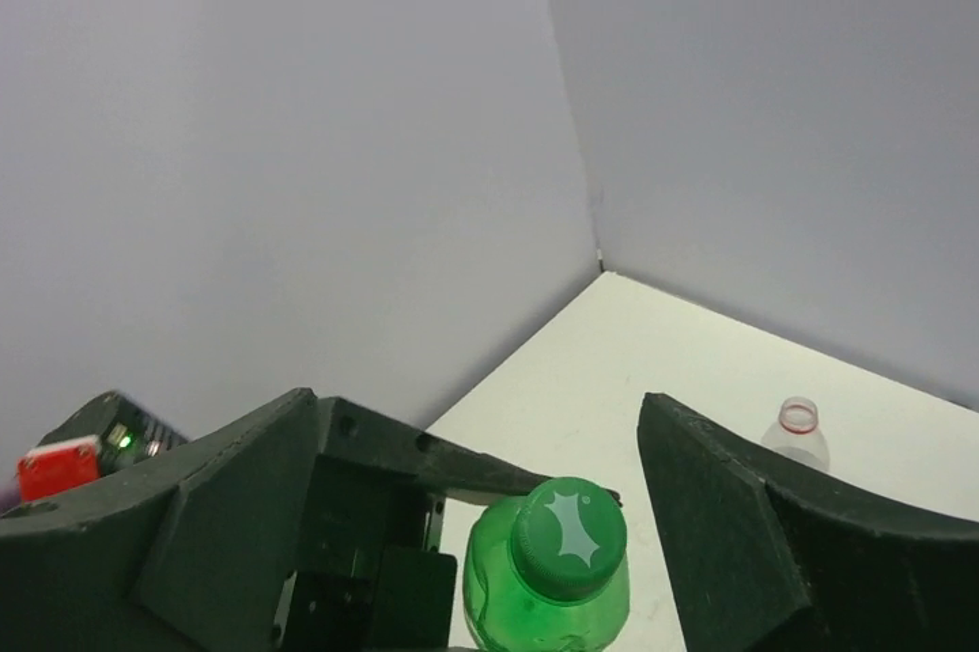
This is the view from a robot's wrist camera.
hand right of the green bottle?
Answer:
no
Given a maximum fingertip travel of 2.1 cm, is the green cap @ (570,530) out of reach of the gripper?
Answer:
yes
